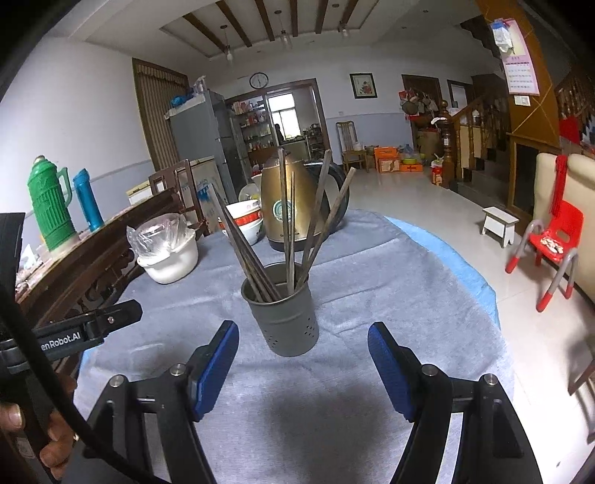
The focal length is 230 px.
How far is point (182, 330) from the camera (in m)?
0.364
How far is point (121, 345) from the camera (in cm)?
34.3
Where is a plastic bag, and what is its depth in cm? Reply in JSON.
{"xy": [160, 236], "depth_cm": 46.6}
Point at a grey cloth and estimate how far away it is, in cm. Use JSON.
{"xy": [315, 417], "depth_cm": 20.5}
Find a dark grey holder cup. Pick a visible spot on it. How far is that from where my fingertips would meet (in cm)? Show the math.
Where the fingertips would meet: pixel (302, 325), depth: about 12.9 cm
Dark grey holder cup: pixel (288, 325), depth: about 25.2 cm
Forward = object depth - fingertip depth = 25.2 - 12.9 = 12.3 cm
Right of the fingertips: about -1.5 cm
Down from the fingertips: about 3.4 cm
Straight-line distance = sqrt(forward^2 + right^2 + down^2) = sqrt(12.3^2 + (-1.5)^2 + 3.4^2) = 12.8 cm
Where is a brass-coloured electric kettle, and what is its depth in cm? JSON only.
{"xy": [306, 172], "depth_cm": 47.1}
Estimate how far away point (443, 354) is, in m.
0.226
